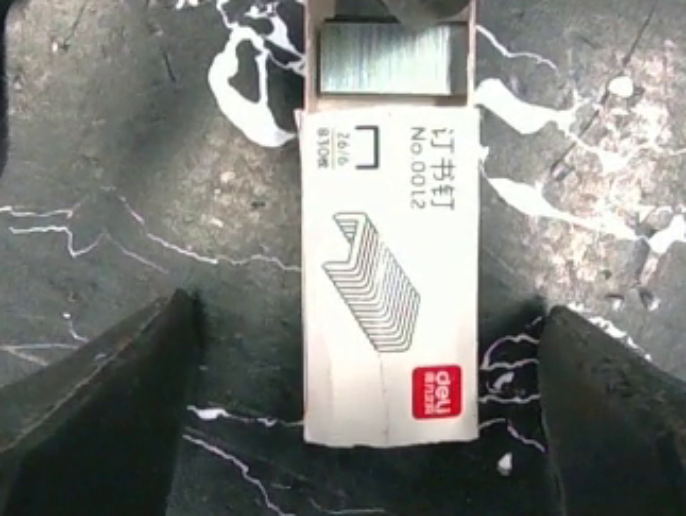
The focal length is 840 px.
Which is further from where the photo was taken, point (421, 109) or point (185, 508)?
point (185, 508)

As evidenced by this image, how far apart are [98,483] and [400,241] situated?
5.7 centimetres

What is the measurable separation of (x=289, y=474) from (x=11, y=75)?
8.8cm

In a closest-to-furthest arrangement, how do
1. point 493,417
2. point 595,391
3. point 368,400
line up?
point 595,391 → point 368,400 → point 493,417

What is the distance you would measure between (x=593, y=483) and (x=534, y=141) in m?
0.063

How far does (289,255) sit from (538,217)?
1.80 inches

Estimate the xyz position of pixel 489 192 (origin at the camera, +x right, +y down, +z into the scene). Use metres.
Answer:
(0.027, -0.012, 0.150)

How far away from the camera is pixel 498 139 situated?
150mm

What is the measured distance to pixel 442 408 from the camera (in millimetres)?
134

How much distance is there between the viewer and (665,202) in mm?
150

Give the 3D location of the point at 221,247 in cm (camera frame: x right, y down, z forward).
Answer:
(-2.2, -0.2, 15.2)

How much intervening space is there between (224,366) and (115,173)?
40mm

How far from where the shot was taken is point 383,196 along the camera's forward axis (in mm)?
132

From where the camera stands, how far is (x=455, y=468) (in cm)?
15.4

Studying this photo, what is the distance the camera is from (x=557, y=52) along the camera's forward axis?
14.8 cm

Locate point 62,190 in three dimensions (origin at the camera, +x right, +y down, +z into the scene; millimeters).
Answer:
(-51, -12, 152)

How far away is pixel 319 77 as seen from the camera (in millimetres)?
143

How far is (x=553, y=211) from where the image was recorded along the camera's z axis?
0.150 metres

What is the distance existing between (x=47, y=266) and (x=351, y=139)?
0.062 m

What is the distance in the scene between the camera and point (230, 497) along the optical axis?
155mm

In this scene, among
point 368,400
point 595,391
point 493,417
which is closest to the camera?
point 595,391

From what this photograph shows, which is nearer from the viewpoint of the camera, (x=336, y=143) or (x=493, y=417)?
(x=336, y=143)
